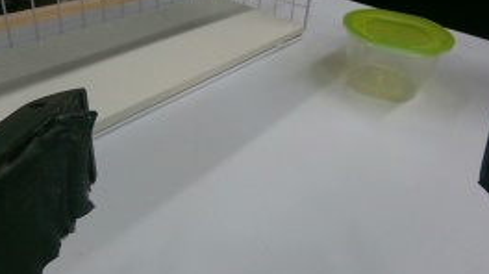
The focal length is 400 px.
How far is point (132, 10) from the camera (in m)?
0.488
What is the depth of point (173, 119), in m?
0.329
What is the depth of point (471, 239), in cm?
24.9
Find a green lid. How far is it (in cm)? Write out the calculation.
Location: (406, 32)
Edges: (346, 18), (452, 44)
Size in pixels = √((452 − 346)² + (44 − 18)²) = 109 px
True size ≈ 9.8 cm
Distance from the camera = focal length × true size / size in pixels = 400 × 9.8 / 109 = 36.0 cm
